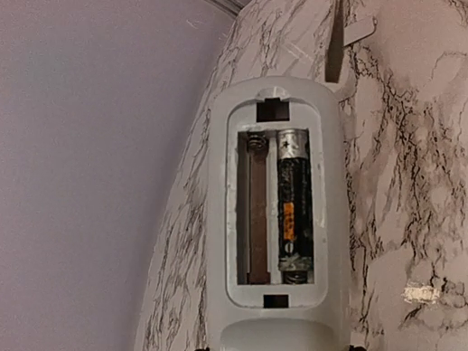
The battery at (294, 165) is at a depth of 0.088 metres.
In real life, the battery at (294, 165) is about 0.045 metres long.
